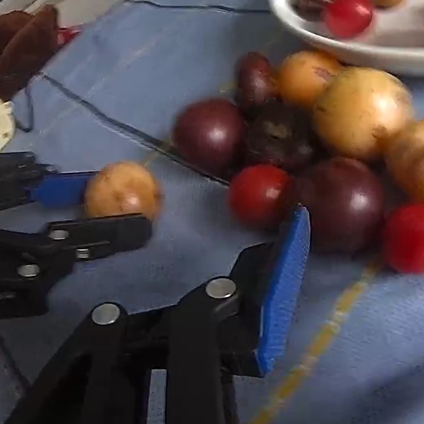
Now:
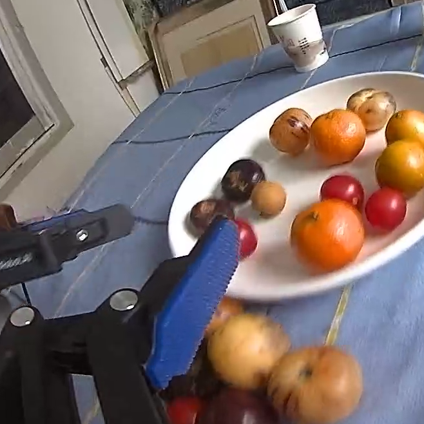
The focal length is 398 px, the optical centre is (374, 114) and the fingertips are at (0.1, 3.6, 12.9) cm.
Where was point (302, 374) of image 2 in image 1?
out of view
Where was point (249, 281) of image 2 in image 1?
[369, 45]
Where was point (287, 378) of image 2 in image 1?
[418, 139]
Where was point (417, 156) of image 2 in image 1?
out of view
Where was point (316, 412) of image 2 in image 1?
out of view
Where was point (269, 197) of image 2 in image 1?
out of view
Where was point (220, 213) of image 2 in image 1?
out of view
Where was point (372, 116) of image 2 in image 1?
out of view
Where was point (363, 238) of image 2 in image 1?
out of view
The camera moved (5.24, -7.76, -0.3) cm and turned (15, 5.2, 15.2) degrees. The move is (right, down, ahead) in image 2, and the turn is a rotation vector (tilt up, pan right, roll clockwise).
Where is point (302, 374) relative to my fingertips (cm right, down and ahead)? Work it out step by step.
Same point in image 1: out of view, so can't triangulate
Depth by eye ≈ 15.6 cm
Right of the camera ≈ -3.4 cm
Down from the camera ≈ 12.3 cm
From the fingertips = (right, down, depth) − fingertips = (-3.4, 12.3, 15.6) − (0.1, 3.6, 12.9) = (-3.5, 8.7, 2.7) cm
If I closed now, would that point be between the fingertips? no
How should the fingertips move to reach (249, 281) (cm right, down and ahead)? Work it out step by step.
Same point in image 1: (369, 45)
Lens distortion: too large to triangulate
Depth by eye ≈ 23.7 cm
Right of the camera ≈ -8.3 cm
Down from the camera ≈ 11.0 cm
From the fingertips = (right, down, depth) − fingertips = (-8.3, 11.0, 23.7) − (0.1, 3.6, 12.9) = (-8.4, 7.4, 10.8) cm
If I closed now, would that point be between the fingertips? no
